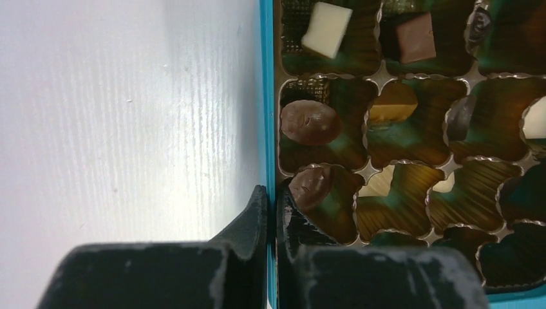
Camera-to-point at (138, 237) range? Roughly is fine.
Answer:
196 mm
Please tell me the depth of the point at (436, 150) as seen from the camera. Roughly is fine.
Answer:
160 mm
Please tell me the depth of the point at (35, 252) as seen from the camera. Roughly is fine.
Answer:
194 mm
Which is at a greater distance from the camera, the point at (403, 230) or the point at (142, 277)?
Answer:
the point at (403, 230)
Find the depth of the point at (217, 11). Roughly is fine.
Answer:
148 mm
